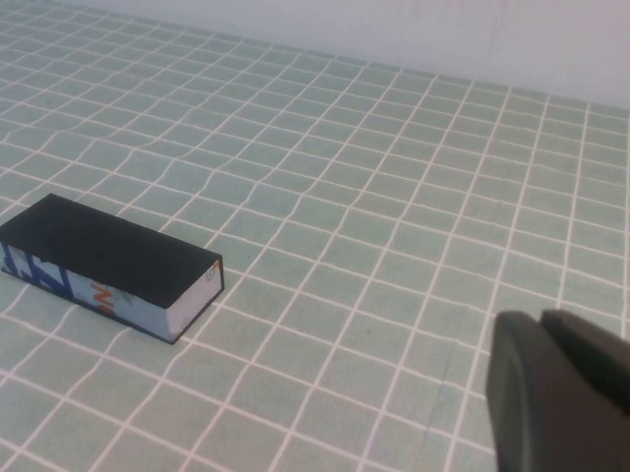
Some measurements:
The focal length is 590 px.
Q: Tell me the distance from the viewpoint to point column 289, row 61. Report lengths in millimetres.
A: The z-distance from the camera to point column 289, row 61 is 842 mm.
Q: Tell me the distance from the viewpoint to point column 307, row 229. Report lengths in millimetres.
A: The z-distance from the camera to point column 307, row 229 is 538 mm.
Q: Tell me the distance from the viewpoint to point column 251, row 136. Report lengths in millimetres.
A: The z-distance from the camera to point column 251, row 136 is 672 mm.
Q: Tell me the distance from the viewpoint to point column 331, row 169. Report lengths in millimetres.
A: The z-distance from the camera to point column 331, row 169 is 620 mm.
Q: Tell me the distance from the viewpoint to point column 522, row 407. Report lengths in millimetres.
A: The z-distance from the camera to point column 522, row 407 is 94 mm.
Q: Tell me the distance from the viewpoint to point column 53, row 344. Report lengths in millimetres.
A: The z-distance from the camera to point column 53, row 344 is 425 mm.
